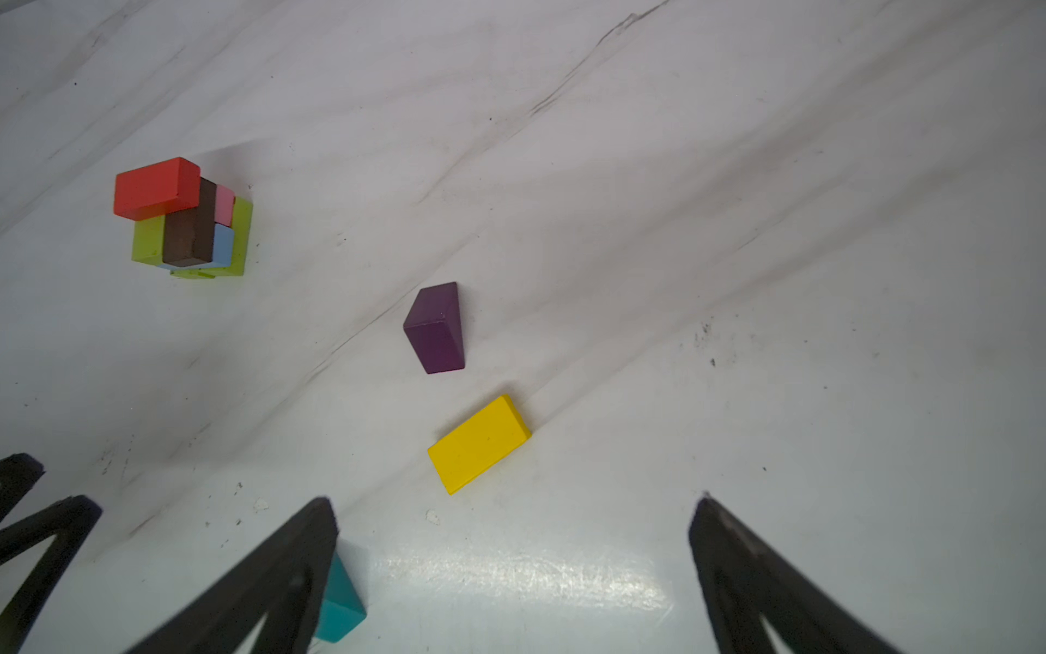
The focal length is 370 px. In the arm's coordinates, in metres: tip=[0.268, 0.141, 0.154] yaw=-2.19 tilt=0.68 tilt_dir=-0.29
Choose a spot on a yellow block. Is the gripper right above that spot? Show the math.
Yellow block: at (478, 444)
Where the gripper would land: (562, 435)
Gap right in the image ≈ -0.050 m
Gap up in the image ≈ -0.005 m
Image right, in the arm's axes = (cos(yaw), sin(yaw)) = (cos(-2.19), sin(-2.19)) = (-0.580, -0.814)
Image up, in the arm's axes = (-sin(yaw), cos(yaw)) = (0.814, -0.580)
Move = gap right × image right + gap up × image up = -0.050 × (-0.580, -0.814) + (-0.005) × (0.814, -0.580) = (0.025, 0.044) m
Target = tip + move = (0.268, 0.141) + (0.025, 0.044) = (0.293, 0.185) m
Distance to move = √(0.025² + 0.044²) = 0.051 m
Lined up (within 0.02 m)? 0.051 ≥ 0.02, so no
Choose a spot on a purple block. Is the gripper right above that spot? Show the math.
Purple block: at (436, 328)
Where the gripper would land: (562, 435)
Gap right in the image ≈ -0.075 m
Gap up in the image ≈ 0.062 m
Image right, in the arm's axes = (cos(yaw), sin(yaw)) = (cos(-2.19), sin(-2.19)) = (-0.580, -0.814)
Image up, in the arm's axes = (-sin(yaw), cos(yaw)) = (0.814, -0.580)
Move = gap right × image right + gap up × image up = -0.075 × (-0.580, -0.814) + 0.062 × (0.814, -0.580) = (0.094, 0.025) m
Target = tip + move = (0.268, 0.141) + (0.094, 0.025) = (0.362, 0.166) m
Distance to move = √(0.094² + 0.025²) = 0.097 m
Lined up (within 0.02 m)? 0.097 ≥ 0.02, so no
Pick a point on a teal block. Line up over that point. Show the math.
Teal block: at (341, 605)
Where the gripper would land: (562, 435)
Gap right in the image ≈ -0.140 m
Gap up in the image ≈ -0.100 m
Image right, in the arm's axes = (cos(yaw), sin(yaw)) = (cos(-2.19), sin(-2.19)) = (-0.580, -0.814)
Image up, in the arm's axes = (-sin(yaw), cos(yaw)) = (0.814, -0.580)
Move = gap right × image right + gap up × image up = -0.140 × (-0.580, -0.814) + (-0.100) × (0.814, -0.580) = (0.000, 0.172) m
Target = tip + move = (0.268, 0.141) + (0.000, 0.172) = (0.268, 0.313) m
Distance to move = √(0.000² + 0.172²) = 0.172 m
Lined up before moving (within 0.02 m)? 0.172 ≥ 0.02, so no
